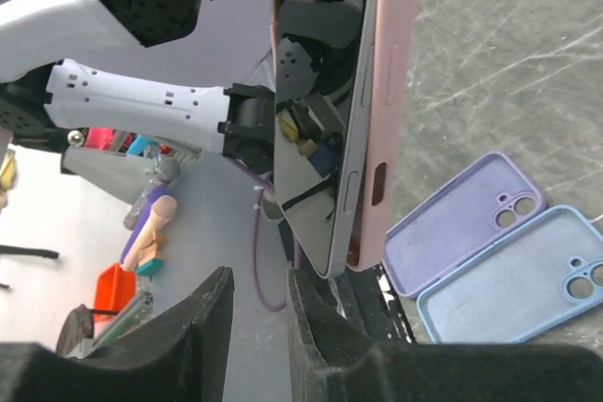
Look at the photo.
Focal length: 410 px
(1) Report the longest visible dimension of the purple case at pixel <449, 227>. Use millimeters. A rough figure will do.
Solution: 153 mm
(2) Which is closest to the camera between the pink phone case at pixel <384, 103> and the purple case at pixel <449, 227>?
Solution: The pink phone case
